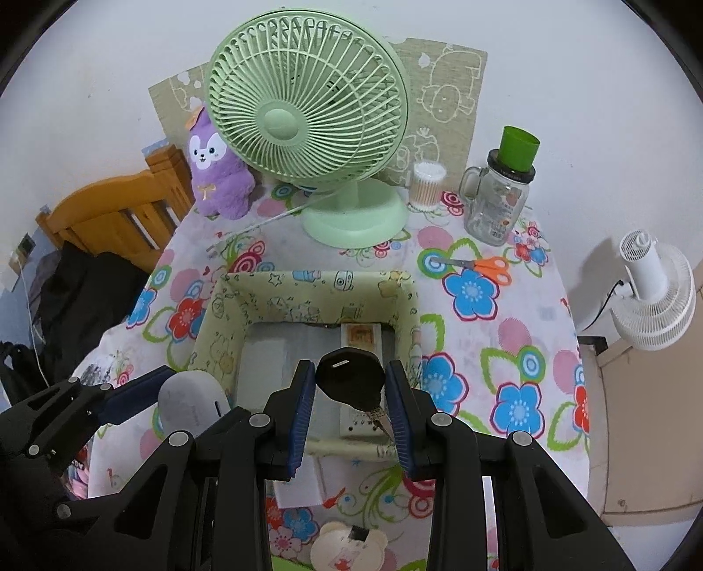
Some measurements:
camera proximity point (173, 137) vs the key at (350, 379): the key at (350, 379)
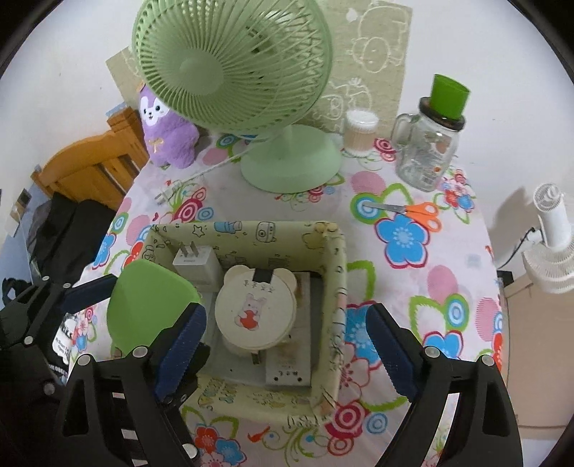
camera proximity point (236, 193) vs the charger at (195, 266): the charger at (195, 266)
